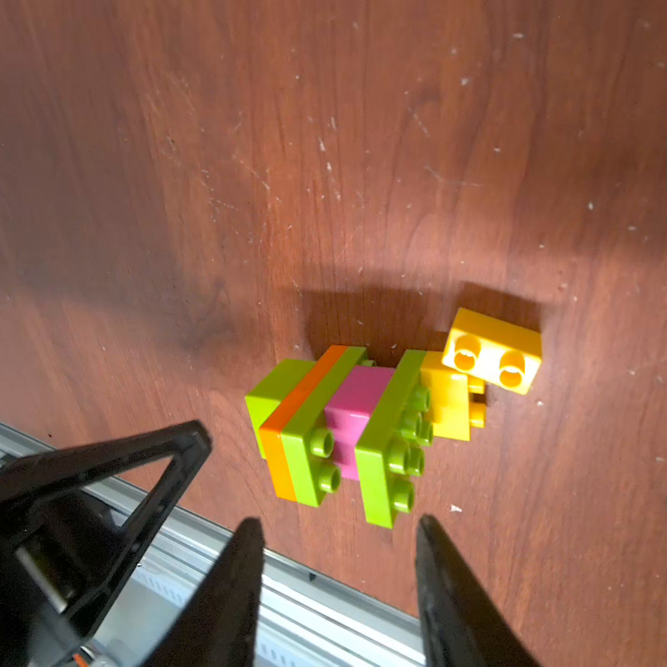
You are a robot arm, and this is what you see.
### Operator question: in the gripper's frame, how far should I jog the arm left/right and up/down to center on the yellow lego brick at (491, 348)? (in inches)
right by 2.1 in, up by 0.9 in

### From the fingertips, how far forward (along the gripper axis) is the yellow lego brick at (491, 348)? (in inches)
2.1 in

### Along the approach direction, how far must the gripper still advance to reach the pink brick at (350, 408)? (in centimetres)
5.1 cm

